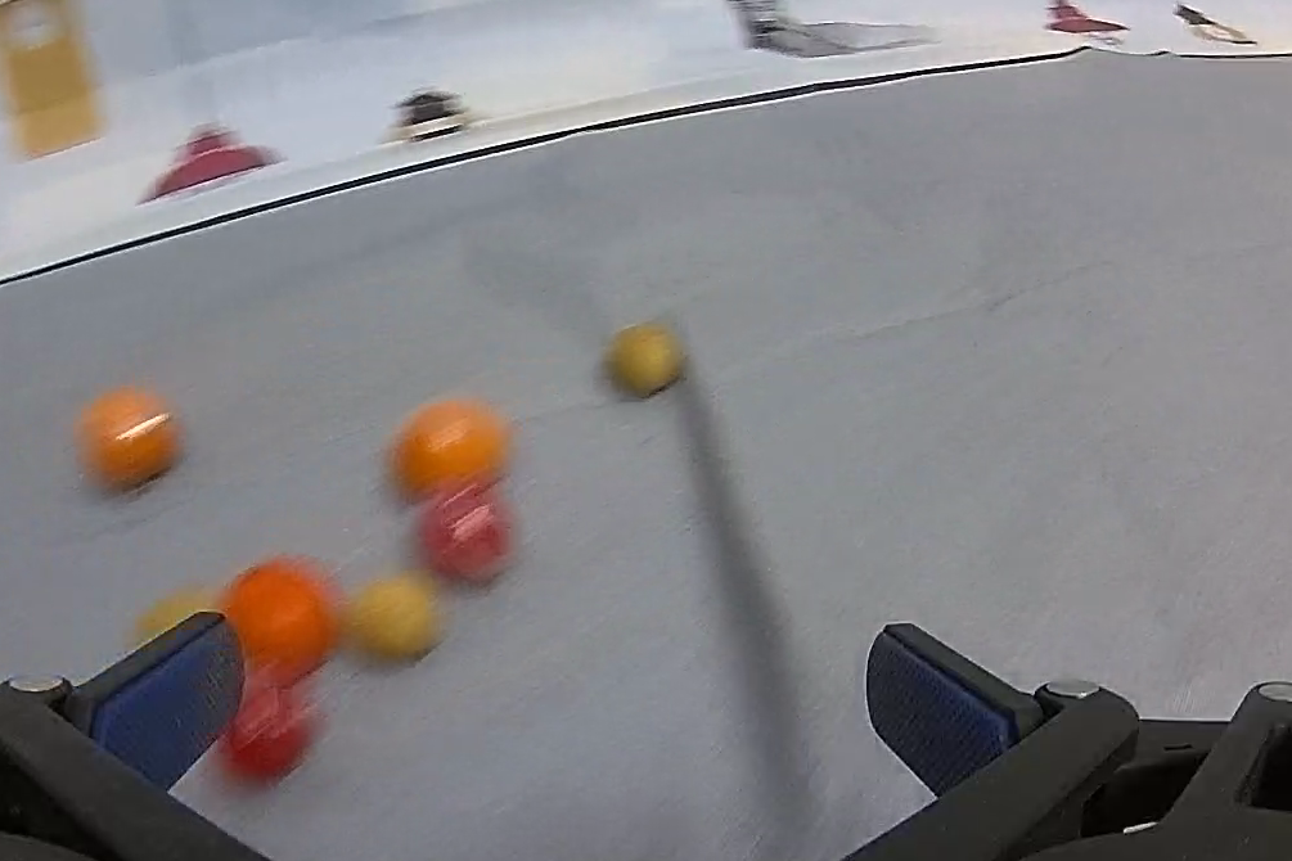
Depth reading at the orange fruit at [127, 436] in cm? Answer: 34.0
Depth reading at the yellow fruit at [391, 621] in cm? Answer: 27.5
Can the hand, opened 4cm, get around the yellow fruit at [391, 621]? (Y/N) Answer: Y
